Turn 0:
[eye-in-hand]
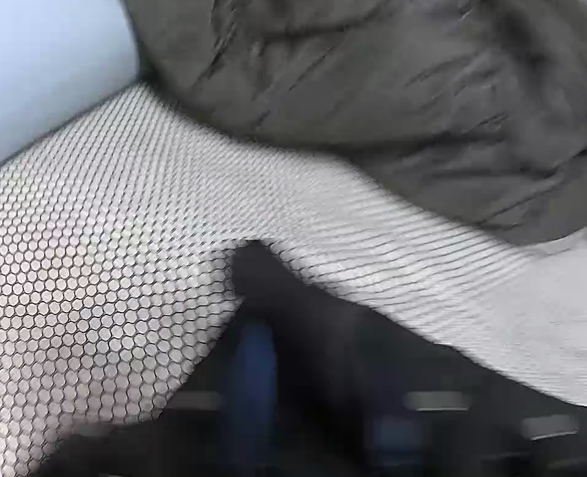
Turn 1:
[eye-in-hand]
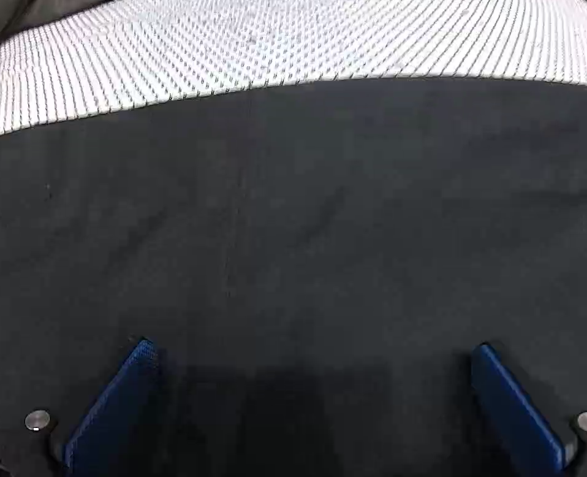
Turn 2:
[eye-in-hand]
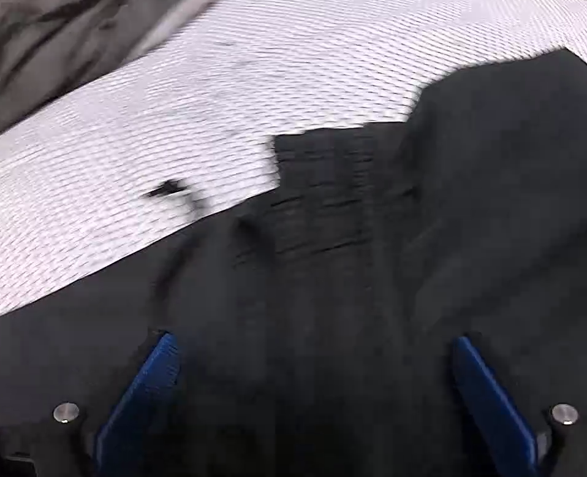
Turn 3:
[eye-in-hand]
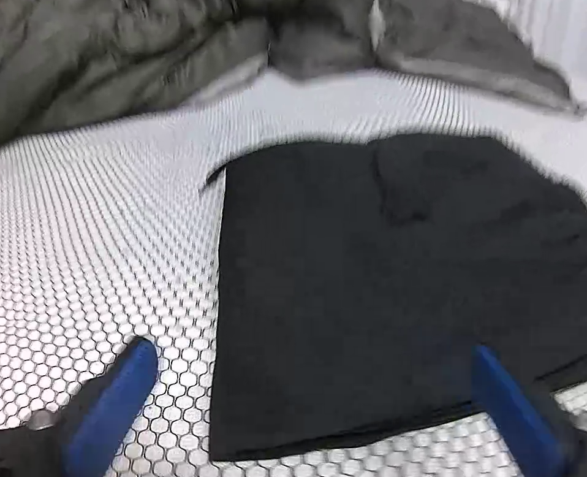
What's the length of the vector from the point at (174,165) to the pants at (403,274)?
~28.0 cm
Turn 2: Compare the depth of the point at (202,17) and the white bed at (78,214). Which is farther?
The point at (202,17)
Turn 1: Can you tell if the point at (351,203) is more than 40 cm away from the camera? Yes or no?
No
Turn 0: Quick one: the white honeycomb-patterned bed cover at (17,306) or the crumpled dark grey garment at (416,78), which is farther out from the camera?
The crumpled dark grey garment
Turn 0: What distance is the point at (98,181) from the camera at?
~33.3 cm
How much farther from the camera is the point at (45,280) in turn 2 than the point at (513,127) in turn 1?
2.9 cm
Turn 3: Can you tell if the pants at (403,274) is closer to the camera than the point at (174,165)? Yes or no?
Yes
